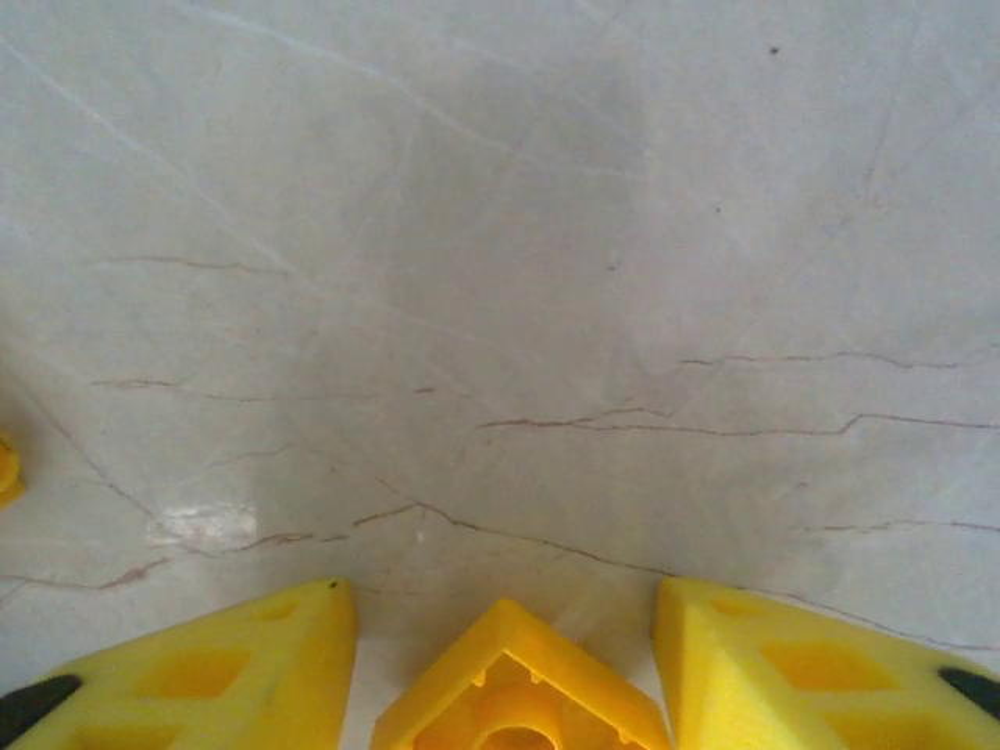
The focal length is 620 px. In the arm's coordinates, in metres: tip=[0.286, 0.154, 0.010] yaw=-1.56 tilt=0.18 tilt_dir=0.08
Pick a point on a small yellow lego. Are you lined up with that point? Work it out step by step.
Small yellow lego: pixel (511, 686)
Spot straight below the gripper: (502, 608)
Gap right in the picture ≈ 0.001 m
Gap up in the picture ≈ -0.008 m
Picture right, in the arm's axes = (cos(yaw), sin(yaw)) = (cos(-1.56), sin(-1.56)) = (0.011, -1.000)
Picture up, in the arm's axes = (-sin(yaw), cos(yaw)) = (1.000, 0.011)
Move = gap right * picture right + gap up * picture up = 0.001 * (0.011, -1.000) + (-0.008) * (1.000, 0.011) = (-0.008, -0.001) m
New position = tip + move = (0.286, 0.154) + (-0.008, -0.001) = (0.278, 0.153) m
Length of the move = sqrt((-0.008)^2 + (-0.001)^2) = 0.008 m
Lined up (within 0.02 m)? 0.008 < 0.02, so yes
